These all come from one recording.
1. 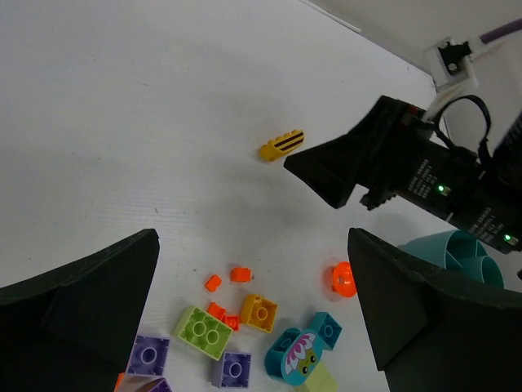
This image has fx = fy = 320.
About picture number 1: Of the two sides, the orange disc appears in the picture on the right.
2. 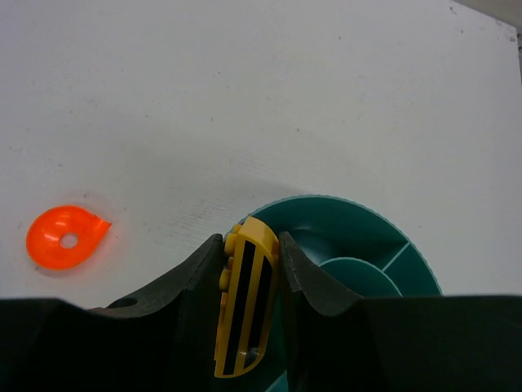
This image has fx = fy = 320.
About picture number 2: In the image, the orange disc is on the left.
